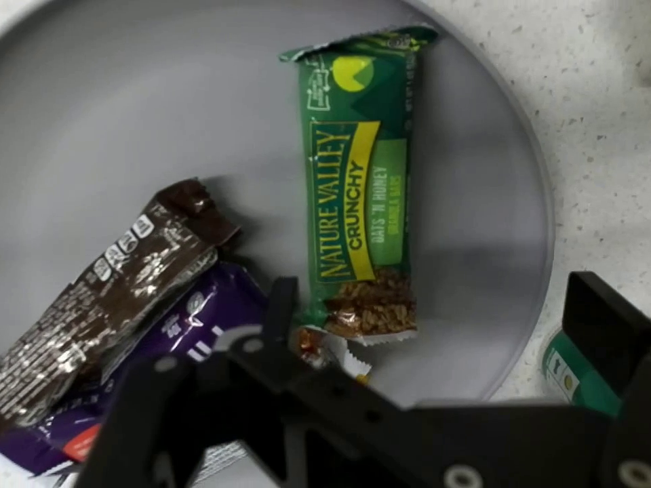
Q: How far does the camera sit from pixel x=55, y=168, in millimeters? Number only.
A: 198
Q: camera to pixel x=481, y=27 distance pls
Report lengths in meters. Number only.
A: 0.190
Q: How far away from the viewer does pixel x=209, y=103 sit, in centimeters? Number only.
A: 19.3
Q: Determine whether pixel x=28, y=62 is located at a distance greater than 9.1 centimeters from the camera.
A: Yes
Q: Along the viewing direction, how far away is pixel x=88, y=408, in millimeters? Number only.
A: 199
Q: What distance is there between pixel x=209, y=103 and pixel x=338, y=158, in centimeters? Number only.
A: 5.6
